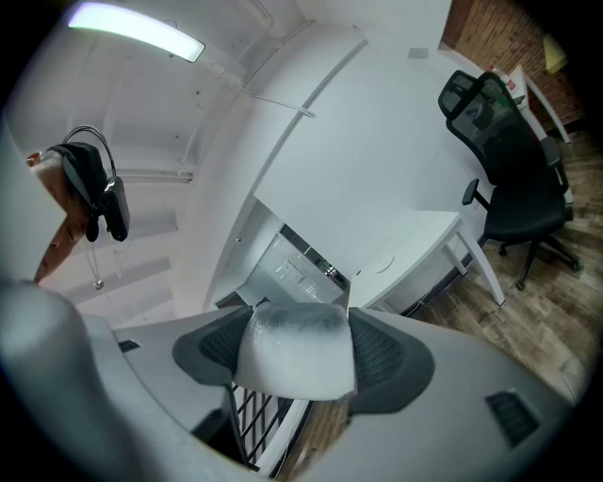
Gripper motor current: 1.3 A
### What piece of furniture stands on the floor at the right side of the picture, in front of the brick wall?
It is a black office chair with armrests.

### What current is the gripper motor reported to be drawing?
The gripper motor is drawing 1.3 A.

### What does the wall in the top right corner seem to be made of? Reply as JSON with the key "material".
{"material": "brick"}

### Given the white desk seen at (x=415, y=247) and point (x=269, y=124), return the one farther from the camera.
Point (x=269, y=124).

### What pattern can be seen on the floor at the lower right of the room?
The floor has a wood-grain plank pattern.

### Measure how much further back point (x=195, y=125) is relative to point (x=354, y=116). Use meters.
0.38 meters.

